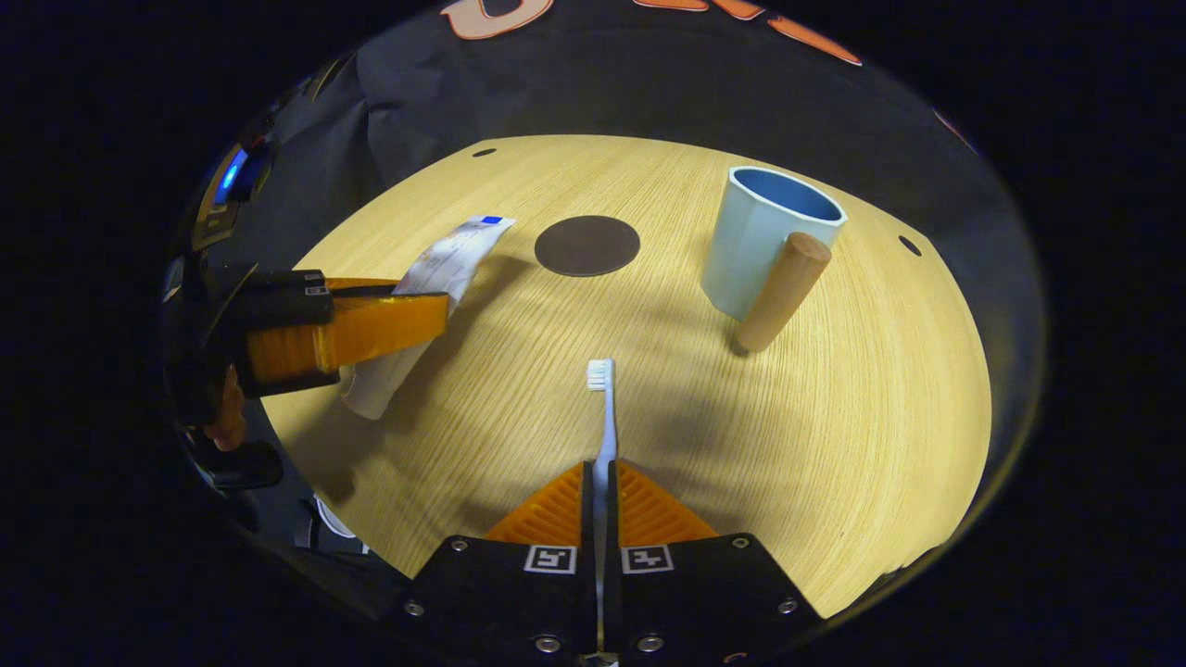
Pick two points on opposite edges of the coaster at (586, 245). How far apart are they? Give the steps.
Physical size ~ 9.2 cm
Opposite edges: (534, 249), (640, 243)
Size in the image = sqrt((640 - 534)**2 + (249 - 243)**2) = 106 px
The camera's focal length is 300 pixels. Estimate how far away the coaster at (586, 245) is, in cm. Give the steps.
Distance = focal length * physical size / size in the image = 300 * 9.2 / 106 = 26.0 cm
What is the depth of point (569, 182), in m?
0.332
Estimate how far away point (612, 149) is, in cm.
41.1
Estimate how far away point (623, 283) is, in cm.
21.5
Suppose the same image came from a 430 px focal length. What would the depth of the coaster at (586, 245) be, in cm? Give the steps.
Distance = focal length * physical size / size in the image = 430 * 9.2 / 106 = 37.3 cm
